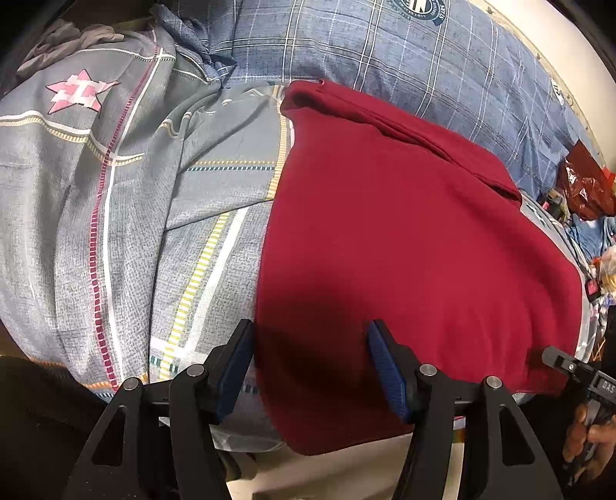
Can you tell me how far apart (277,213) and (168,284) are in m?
0.096

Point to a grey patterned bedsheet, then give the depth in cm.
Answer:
[115,215], 14.5 cm

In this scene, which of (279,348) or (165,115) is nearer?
(279,348)

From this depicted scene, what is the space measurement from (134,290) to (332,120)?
303 mm

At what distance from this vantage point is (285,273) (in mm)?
155

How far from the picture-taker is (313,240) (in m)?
0.172

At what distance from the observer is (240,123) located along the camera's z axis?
0.840ft

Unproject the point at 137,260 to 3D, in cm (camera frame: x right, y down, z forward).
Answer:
(-11.6, -0.1, 13.4)

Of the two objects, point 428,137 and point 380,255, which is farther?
point 428,137

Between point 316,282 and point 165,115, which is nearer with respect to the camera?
point 316,282

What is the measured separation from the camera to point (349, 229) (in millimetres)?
185

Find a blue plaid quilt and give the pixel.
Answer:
(385, 57)

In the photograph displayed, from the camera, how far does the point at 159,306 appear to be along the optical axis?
0.434 feet

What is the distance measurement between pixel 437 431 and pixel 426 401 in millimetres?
16

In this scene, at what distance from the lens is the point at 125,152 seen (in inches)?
7.49

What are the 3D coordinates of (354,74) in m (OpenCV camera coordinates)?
(0.098, -0.394, 0.389)

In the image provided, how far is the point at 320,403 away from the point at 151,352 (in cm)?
10.5

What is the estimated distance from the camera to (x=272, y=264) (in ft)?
0.518

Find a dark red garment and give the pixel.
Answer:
[404,239]

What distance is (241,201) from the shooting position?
0.187m
